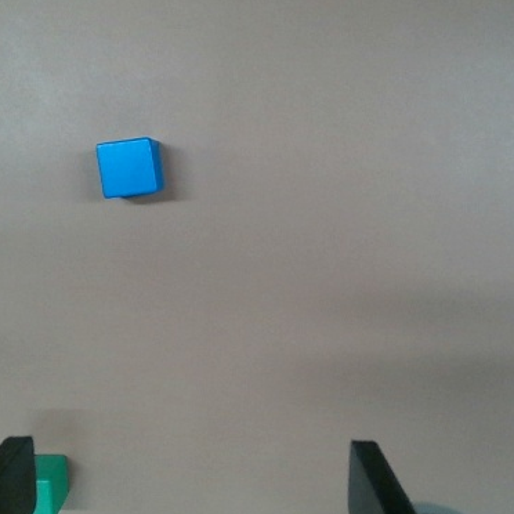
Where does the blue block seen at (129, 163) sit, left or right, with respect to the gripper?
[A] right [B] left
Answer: B
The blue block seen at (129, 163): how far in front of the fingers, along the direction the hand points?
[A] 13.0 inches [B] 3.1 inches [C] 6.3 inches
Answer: A
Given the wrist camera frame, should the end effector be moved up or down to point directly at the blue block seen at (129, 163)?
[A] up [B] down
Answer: A
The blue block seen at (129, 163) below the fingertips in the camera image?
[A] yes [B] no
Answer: B
